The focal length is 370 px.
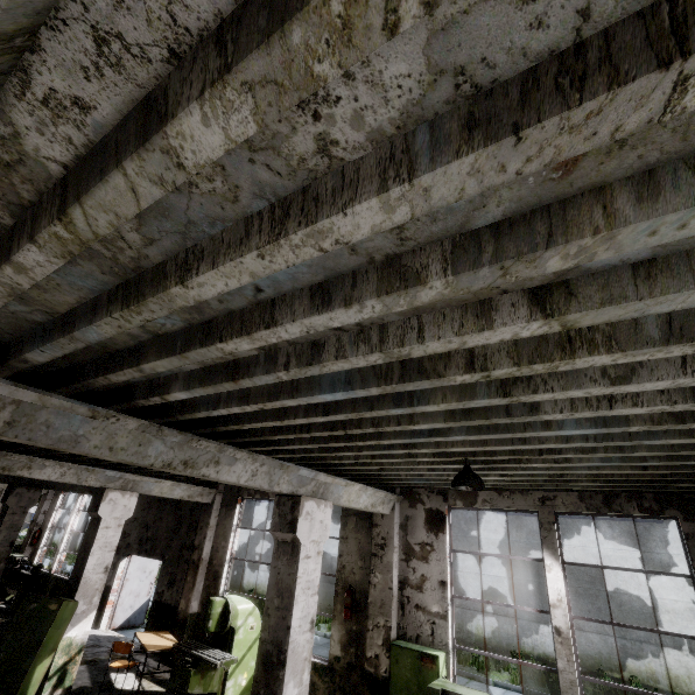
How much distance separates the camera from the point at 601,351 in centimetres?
211

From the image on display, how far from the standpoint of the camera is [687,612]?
467 inches

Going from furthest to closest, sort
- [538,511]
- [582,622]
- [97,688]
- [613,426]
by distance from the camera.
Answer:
[582,622] → [97,688] → [538,511] → [613,426]

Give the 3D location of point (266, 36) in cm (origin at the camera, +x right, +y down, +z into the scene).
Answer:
(-19, -74, 90)

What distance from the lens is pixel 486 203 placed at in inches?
57.5

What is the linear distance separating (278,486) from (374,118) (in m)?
5.17

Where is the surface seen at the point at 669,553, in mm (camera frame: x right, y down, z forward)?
(10958, 7008, 12652)

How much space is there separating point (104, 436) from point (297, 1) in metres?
3.91

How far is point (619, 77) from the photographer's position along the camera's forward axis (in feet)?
3.03

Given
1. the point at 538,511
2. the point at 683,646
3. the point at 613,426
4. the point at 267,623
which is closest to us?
the point at 613,426

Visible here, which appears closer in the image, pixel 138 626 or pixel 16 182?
pixel 16 182

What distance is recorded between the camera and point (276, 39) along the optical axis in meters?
0.89

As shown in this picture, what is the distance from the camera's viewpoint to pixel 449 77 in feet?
3.55

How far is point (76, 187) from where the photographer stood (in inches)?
56.2

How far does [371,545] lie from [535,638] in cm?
1066

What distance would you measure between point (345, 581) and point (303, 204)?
28.9 ft

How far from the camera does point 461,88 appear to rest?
3.62 feet

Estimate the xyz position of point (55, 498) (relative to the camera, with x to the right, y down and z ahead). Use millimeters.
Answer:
(-13610, 7056, 17214)

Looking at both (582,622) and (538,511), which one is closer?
(538,511)

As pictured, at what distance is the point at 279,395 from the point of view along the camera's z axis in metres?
3.39

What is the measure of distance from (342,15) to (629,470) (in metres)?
5.72

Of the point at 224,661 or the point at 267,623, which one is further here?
the point at 224,661

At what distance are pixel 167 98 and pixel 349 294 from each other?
1.06m
